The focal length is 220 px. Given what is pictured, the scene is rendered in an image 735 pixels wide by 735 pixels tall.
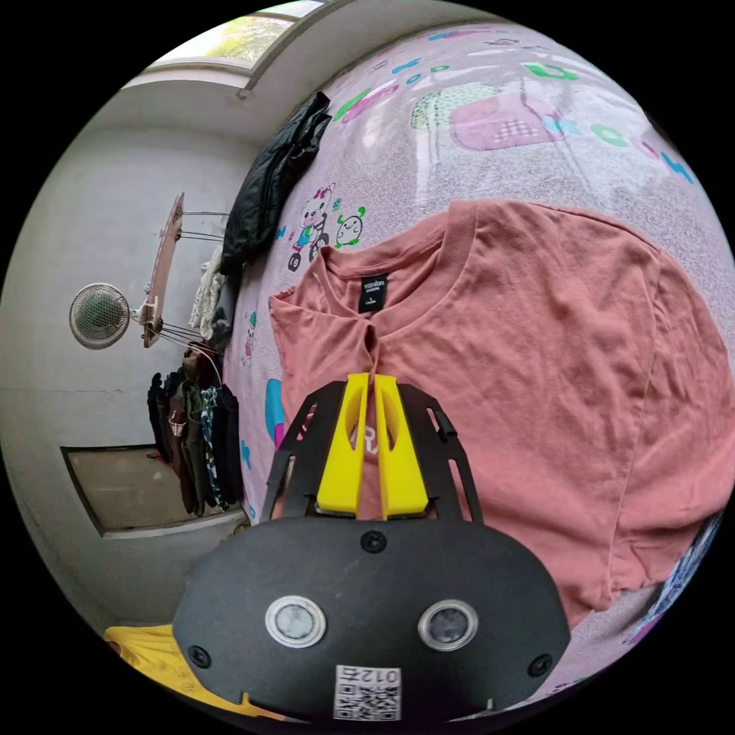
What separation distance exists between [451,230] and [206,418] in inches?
25.17

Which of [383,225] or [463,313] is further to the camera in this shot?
[383,225]

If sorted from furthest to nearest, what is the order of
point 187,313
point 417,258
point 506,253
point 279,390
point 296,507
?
point 187,313
point 279,390
point 417,258
point 506,253
point 296,507

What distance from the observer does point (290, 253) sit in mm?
335

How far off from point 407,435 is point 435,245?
0.134 meters

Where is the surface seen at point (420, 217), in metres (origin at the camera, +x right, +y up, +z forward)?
(0.045, 0.139, 0.158)

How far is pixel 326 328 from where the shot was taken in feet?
0.732

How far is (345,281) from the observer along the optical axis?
20.8cm

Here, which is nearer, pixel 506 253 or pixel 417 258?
pixel 506 253

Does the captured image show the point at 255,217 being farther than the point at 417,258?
Yes

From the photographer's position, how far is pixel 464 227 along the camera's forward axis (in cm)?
11.9

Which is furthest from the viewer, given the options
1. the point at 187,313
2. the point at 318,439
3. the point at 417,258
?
the point at 187,313

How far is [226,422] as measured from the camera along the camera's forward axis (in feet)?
1.722

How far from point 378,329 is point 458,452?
0.122 meters

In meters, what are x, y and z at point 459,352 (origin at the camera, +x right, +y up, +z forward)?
(0.060, 0.014, 0.136)

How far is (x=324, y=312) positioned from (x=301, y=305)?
0.229ft

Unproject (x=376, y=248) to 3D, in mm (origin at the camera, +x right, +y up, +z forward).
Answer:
(6, 112, 174)

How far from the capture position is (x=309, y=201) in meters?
0.308

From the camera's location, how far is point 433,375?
147mm

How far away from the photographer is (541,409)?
10.1 centimetres

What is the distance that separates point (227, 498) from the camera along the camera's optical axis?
515 millimetres

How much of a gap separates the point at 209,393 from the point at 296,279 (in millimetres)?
553

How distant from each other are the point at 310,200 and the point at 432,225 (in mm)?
307
